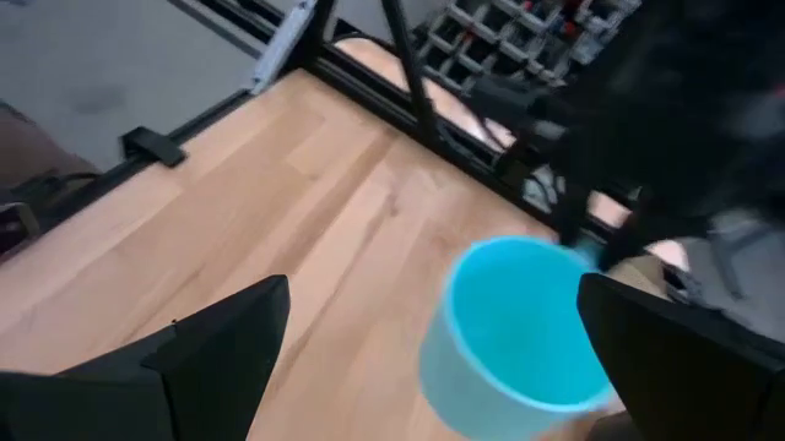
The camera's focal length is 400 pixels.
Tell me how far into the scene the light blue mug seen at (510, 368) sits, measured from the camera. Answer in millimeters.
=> 224 millimetres.
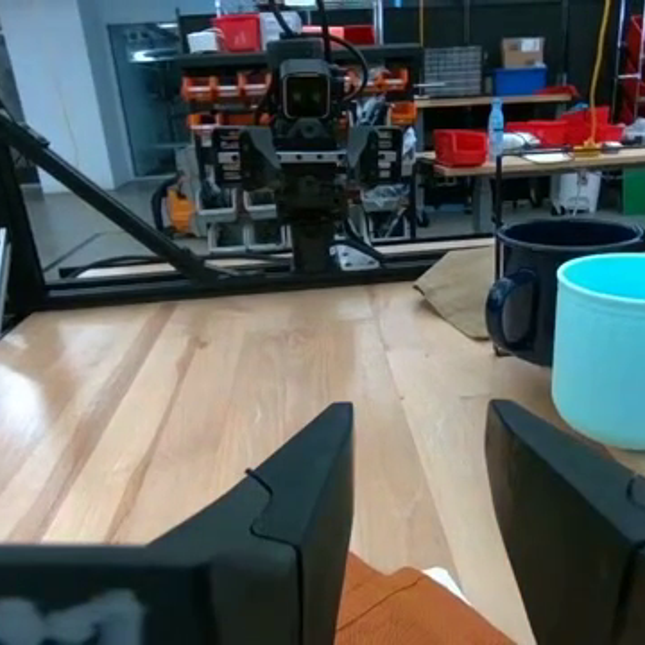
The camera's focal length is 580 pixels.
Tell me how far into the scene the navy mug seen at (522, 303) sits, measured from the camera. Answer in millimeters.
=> 400 millimetres.
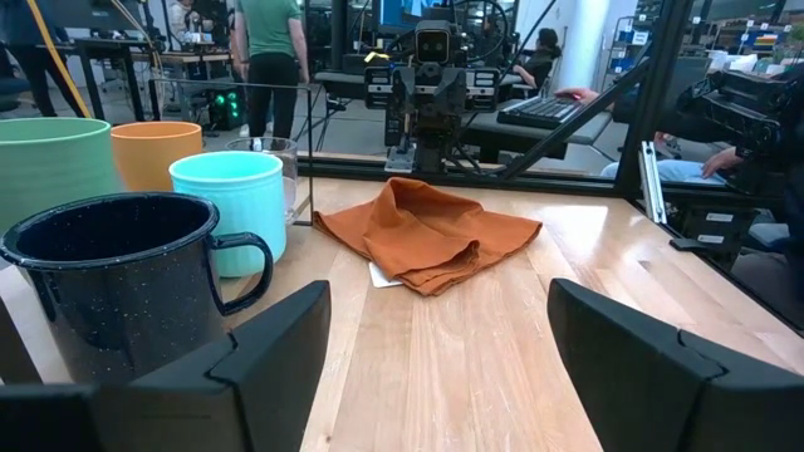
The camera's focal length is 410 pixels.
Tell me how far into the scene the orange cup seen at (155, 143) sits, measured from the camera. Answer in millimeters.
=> 356 millimetres.
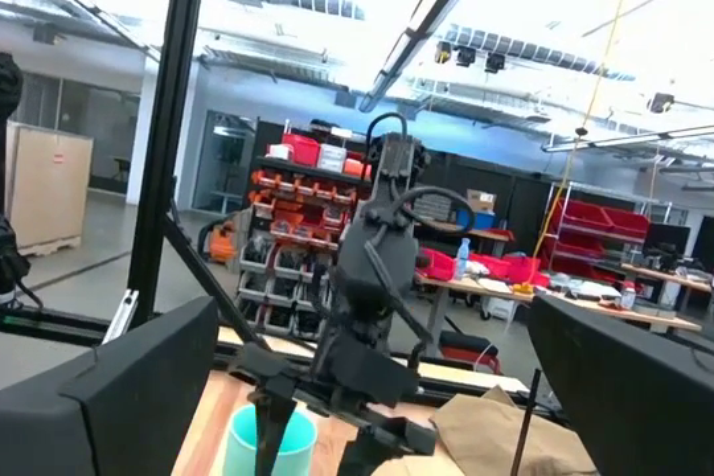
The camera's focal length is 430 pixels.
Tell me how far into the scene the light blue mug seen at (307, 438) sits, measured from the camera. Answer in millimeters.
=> 422 millimetres.
